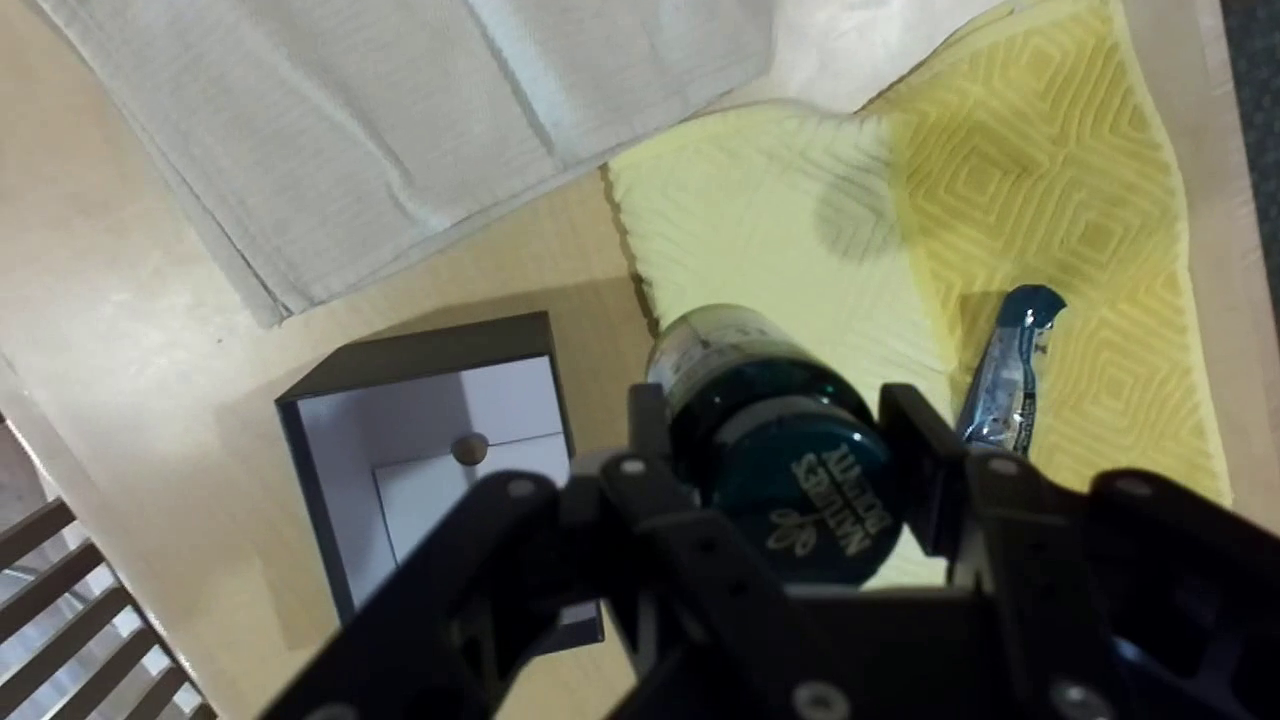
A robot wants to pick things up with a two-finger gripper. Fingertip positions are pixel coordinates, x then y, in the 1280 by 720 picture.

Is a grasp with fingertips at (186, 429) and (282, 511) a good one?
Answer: No

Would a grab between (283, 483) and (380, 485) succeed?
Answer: Yes

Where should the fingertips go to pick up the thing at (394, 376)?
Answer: [[538, 385], [579, 379]]

